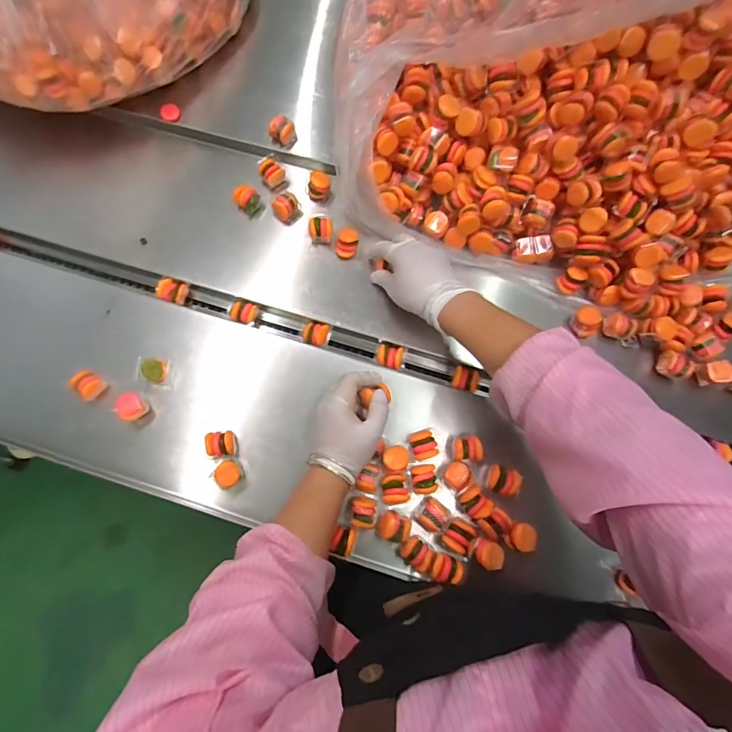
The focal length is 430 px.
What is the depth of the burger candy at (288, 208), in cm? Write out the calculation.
Opposite edges: (277, 194), (293, 223)
Real size: about 4.7 cm
Apparent size = sqrt((293 - 277)^2 + (223 - 194)^2) = 33 px
Depth = focal length * real size / apparent size = 430 * 4.7 / 33 = 61.2 cm
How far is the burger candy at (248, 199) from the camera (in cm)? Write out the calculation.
Opposite edges: (238, 186), (256, 216)
Real size: about 5.1 cm
Apparent size = sqrt((256 - 238)^2 + (216 - 186)^2) = 35 px
Depth = focal length * real size / apparent size = 430 * 5.1 / 35 = 62.7 cm
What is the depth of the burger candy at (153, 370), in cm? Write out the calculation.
Opposite edges: (137, 370), (169, 370)
Real size: about 4.0 cm
Apparent size = 169 - 137 = 32 px
Depth = focal length * real size / apparent size = 430 * 4.0 / 32 = 53.8 cm
